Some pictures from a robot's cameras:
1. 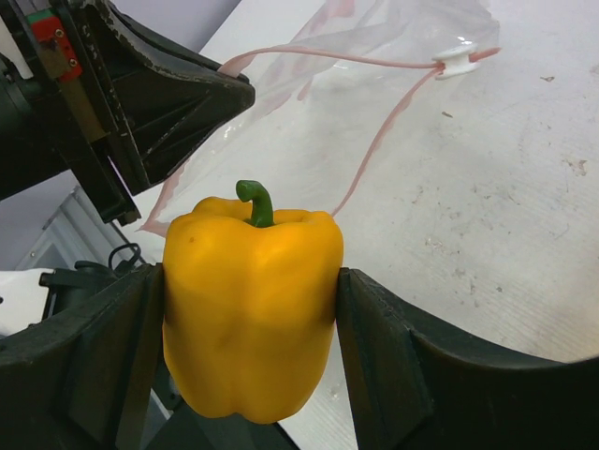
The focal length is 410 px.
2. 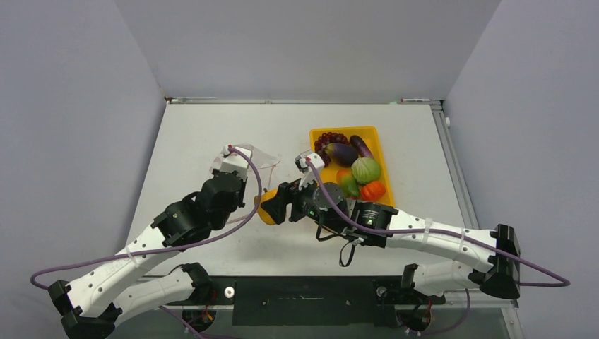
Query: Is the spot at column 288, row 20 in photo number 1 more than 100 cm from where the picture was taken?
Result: no
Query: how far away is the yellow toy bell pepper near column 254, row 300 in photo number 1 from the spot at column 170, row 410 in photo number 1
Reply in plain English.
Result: Straight-line distance, the spot at column 170, row 410 in photo number 1 to the yellow toy bell pepper near column 254, row 300 in photo number 1: 37.2 cm.
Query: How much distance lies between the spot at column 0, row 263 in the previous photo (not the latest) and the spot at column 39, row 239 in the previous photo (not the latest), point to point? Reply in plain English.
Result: Between the spot at column 0, row 263 in the previous photo (not the latest) and the spot at column 39, row 239 in the previous photo (not the latest), the distance is 6.7 cm.
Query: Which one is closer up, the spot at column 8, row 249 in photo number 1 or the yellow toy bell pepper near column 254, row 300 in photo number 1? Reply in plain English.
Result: Looking at the spot at column 8, row 249 in photo number 1 and the yellow toy bell pepper near column 254, row 300 in photo number 1, what sits nearer the lens is the yellow toy bell pepper near column 254, row 300 in photo number 1.
